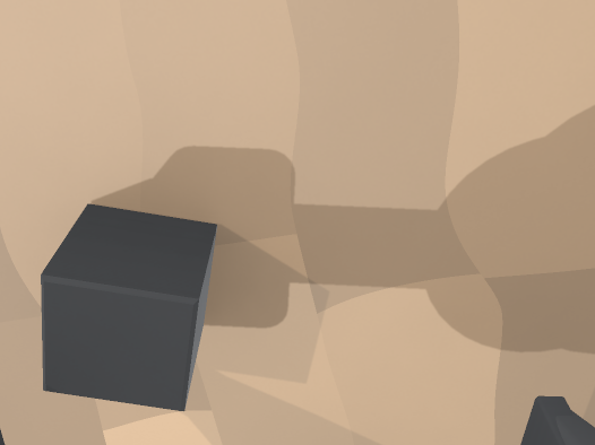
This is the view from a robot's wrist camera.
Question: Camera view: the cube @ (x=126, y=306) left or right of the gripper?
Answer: Left

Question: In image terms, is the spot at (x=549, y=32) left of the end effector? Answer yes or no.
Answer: No

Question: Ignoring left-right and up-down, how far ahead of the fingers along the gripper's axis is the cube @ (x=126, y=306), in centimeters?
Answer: 0.6 centimeters

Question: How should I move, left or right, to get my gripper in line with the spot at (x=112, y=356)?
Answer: Left

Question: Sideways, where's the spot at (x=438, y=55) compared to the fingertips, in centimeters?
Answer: Right by 3.6 centimeters

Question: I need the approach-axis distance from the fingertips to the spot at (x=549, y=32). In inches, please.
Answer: 1.4 inches

